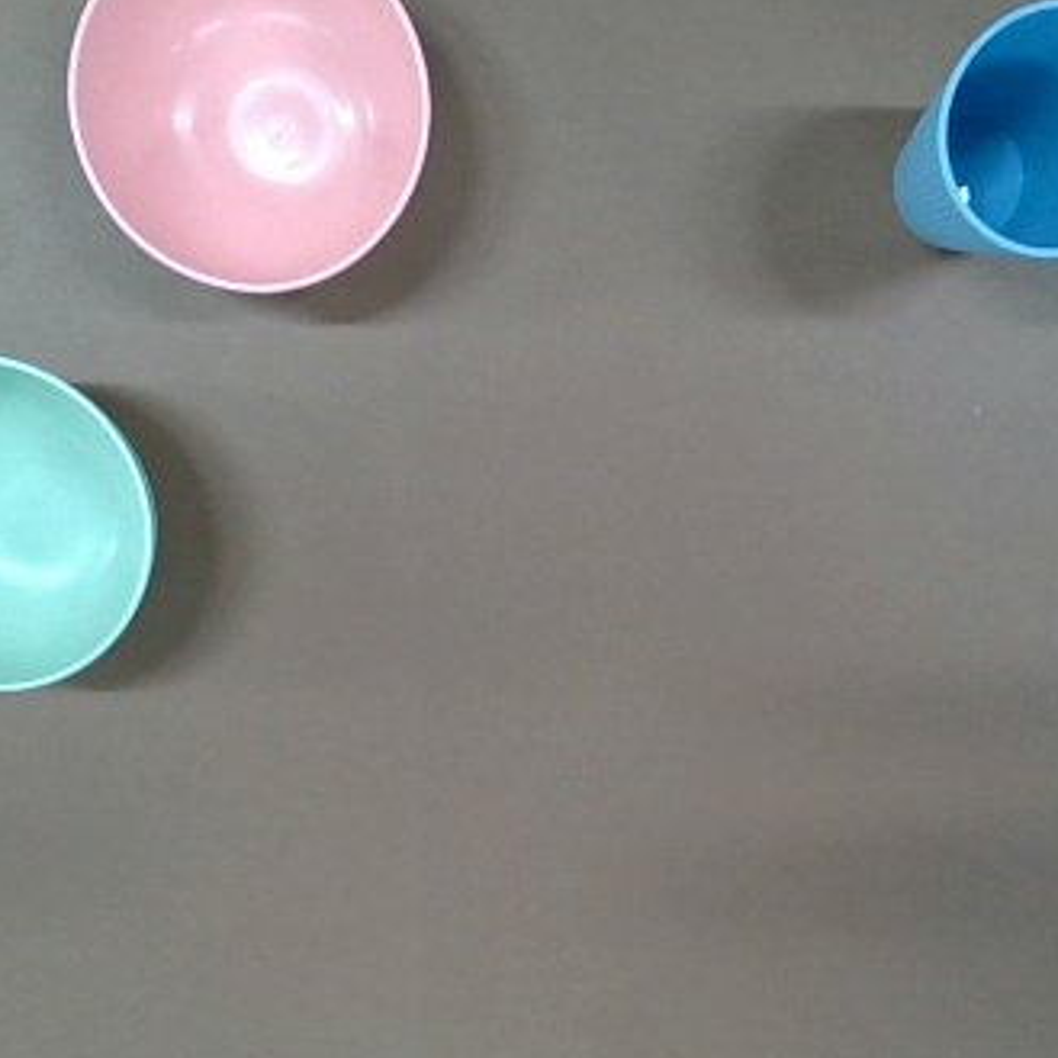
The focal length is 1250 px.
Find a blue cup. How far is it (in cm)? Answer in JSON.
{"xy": [1046, 146], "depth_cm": 49.9}
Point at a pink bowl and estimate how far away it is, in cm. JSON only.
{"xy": [246, 56], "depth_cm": 49.7}
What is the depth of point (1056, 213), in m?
0.489
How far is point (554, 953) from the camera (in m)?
0.596
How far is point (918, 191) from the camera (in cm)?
47.5
